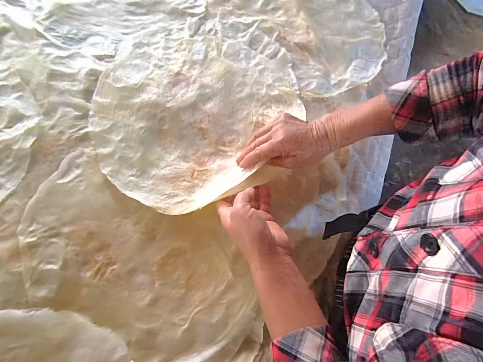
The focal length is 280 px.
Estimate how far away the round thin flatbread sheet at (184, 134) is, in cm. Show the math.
Edges: (88, 118), (305, 118)
Actual size ≈ 38.4 cm
Size in pixels = 305 - 88 = 217 px
Depth = focal length × actual size / size in pixels = 280 × 38.4 / 217 = 49.5 cm
